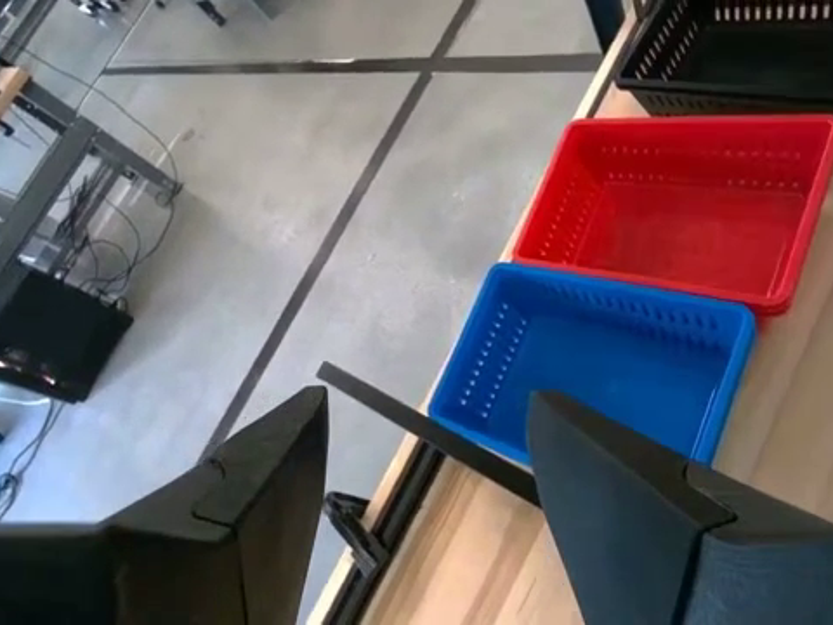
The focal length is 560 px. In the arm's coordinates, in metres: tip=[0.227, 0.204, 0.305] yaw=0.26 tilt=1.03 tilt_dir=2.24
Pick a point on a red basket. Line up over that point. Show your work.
Red basket: at (677, 198)
Where the gripper would land: (706, 584)
Gap right in the picture: about 0.057 m, ignoring height (the point only appears left of the landing spot because of the viewpoint)
Gap up in the picture: about 0.236 m
Picture right, in the arm's axes = (cos(yaw), sin(yaw)) = (cos(0.26), sin(0.26)) = (0.966, 0.257)
Picture up, in the arm's axes = (-sin(yaw), cos(yaw)) = (-0.257, 0.966)
Move = gap right * picture right + gap up * picture up = 0.057 * (0.966, 0.257) + 0.236 * (-0.257, 0.966) = (-0.006, 0.243) m
Target = tip + move = (0.227, 0.204) + (-0.006, 0.243) = (0.221, 0.447) m
Length of the move = sqrt((-0.006)^2 + 0.243^2) = 0.243 m
Lined up before moving (within 0.02 m)? 0.243 >= 0.02, so no
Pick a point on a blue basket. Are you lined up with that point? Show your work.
Blue basket: at (603, 355)
Where the gripper would land: (706, 584)
Gap right in the picture: about -0.016 m
Gap up in the picture: about 0.133 m
Picture right, in the arm's axes = (cos(yaw), sin(yaw)) = (cos(0.26), sin(0.26)) = (0.966, 0.257)
Picture up, in the arm's axes = (-sin(yaw), cos(yaw)) = (-0.257, 0.966)
Move = gap right * picture right + gap up * picture up = -0.016 * (0.966, 0.257) + 0.133 * (-0.257, 0.966) = (-0.050, 0.124) m
Target = tip + move = (0.227, 0.204) + (-0.050, 0.124) = (0.177, 0.328) m
Length of the move = sqrt((-0.050)^2 + 0.124^2) = 0.134 m
Lined up (within 0.02 m)? 0.134 >= 0.02, so no
